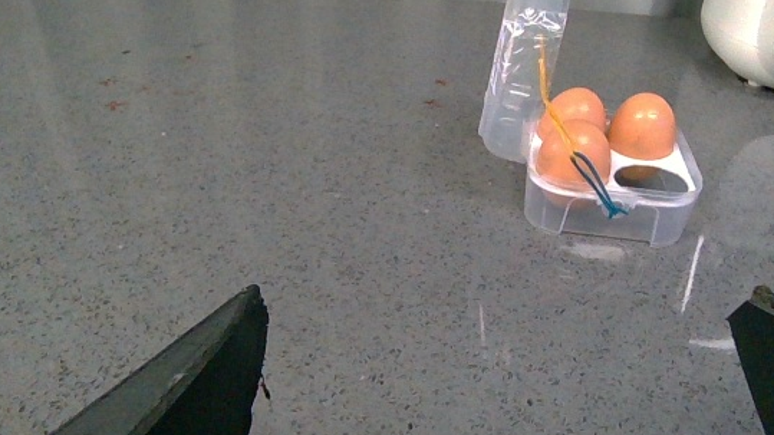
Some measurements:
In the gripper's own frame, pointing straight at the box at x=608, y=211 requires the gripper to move down.
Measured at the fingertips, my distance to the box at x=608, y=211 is 22.3 centimetres.
